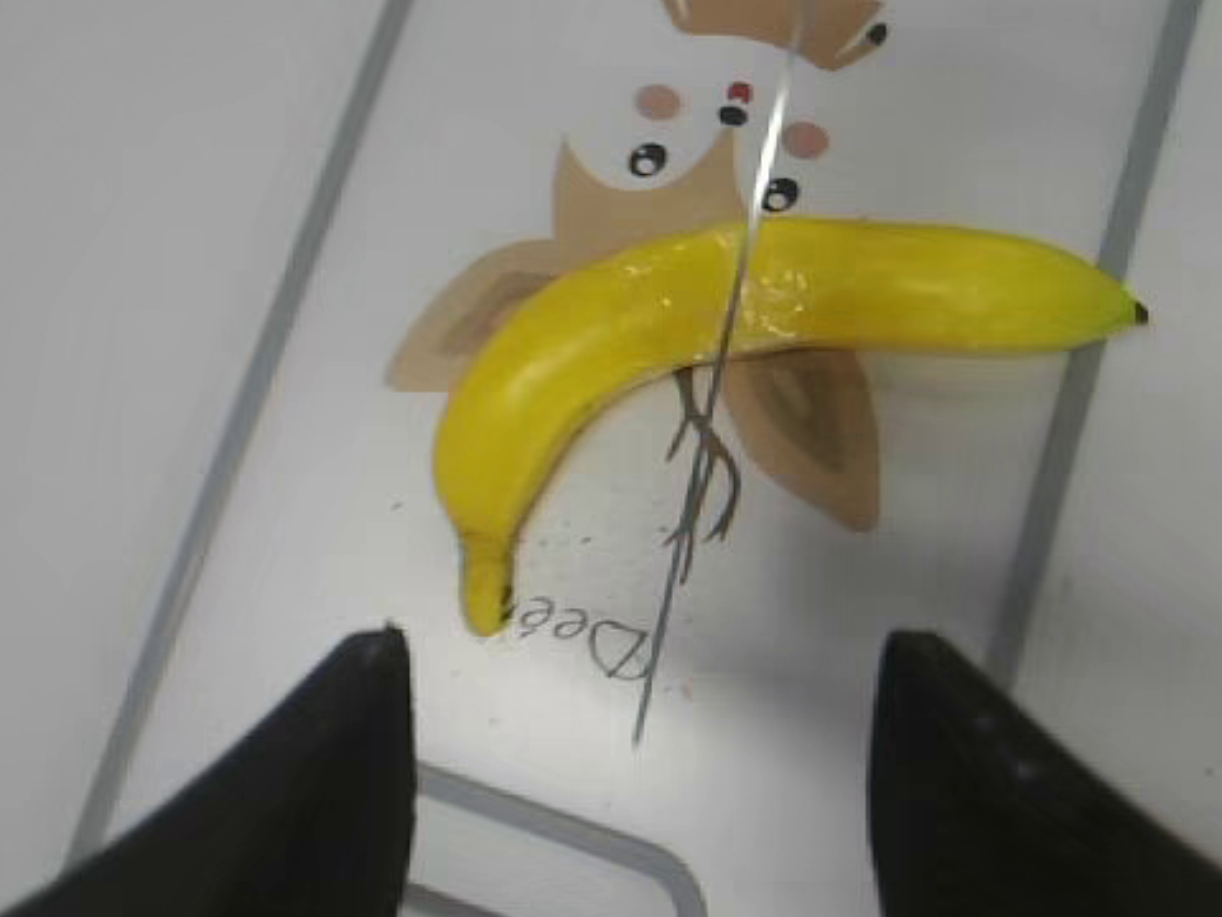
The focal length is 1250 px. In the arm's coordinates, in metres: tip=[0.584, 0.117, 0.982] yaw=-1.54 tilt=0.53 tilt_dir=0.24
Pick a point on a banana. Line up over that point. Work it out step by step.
Banana: pixel (625, 319)
Going straight down, the gripper lands at: (725, 652)
Error right in the picture ≈ -0.022 m
Error up in the picture ≈ 0.082 m
Picture right, in the arm's axes = (cos(yaw), sin(yaw)) = (cos(-1.54), sin(-1.54)) = (0.031, -1.000)
Picture up, in the arm's axes = (-sin(yaw), cos(yaw)) = (1.000, 0.031)
Move = error right · picture right + error up · picture up = -0.022 · (0.031, -1.000) + 0.082 · (1.000, 0.031) = (0.081, 0.025) m
New position = tip + move = (0.584, 0.117) + (0.081, 0.025) = (0.665, 0.142) m
Distance to move = √(0.081² + 0.025²) = 0.085 m
Lined up to begin with (within 0.02 m)? 0.085 ≥ 0.02, so no
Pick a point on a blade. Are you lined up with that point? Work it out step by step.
Blade: pixel (703, 459)
Going straight down, the gripper lands at: (725, 652)
Error right in the picture ≈ -0.005 m
Error up in the picture ≈ 0.050 m
Picture right, in the arm's axes = (cos(yaw), sin(yaw)) = (cos(-1.54), sin(-1.54)) = (0.031, -1.000)
Picture up, in the arm's axes = (-sin(yaw), cos(yaw)) = (1.000, 0.031)
Move = error right · picture right + error up · picture up = -0.005 · (0.031, -1.000) + 0.050 · (1.000, 0.031) = (0.050, 0.007) m
New position = tip + move = (0.584, 0.117) + (0.050, 0.007) = (0.634, 0.124) m
Distance to move = √(0.050² + 0.007²) = 0.050 m
Lined up (within 0.02 m)? 0.050 ≥ 0.02, so no
